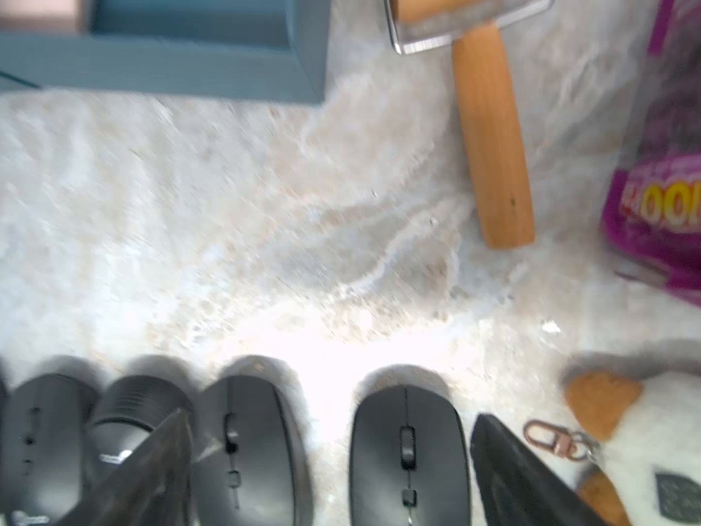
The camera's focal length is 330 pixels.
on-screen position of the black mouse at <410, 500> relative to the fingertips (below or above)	Below.
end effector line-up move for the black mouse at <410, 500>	Right: 3cm, then down: 8cm.
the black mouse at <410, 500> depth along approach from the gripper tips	3cm.
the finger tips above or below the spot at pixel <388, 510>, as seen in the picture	Above.
